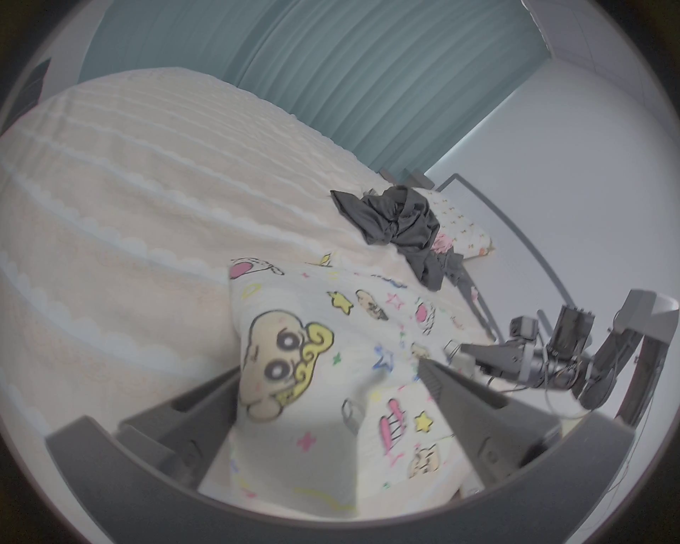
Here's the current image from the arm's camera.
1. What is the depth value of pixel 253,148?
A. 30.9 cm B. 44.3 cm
A. 30.9 cm
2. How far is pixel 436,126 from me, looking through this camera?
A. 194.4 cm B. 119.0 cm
B. 119.0 cm
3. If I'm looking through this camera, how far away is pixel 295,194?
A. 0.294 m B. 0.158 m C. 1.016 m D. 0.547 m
A. 0.294 m
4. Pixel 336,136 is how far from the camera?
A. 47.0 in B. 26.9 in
A. 47.0 in
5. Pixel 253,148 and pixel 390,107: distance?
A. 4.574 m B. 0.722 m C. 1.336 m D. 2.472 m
C. 1.336 m
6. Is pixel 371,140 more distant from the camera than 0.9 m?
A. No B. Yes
B. Yes
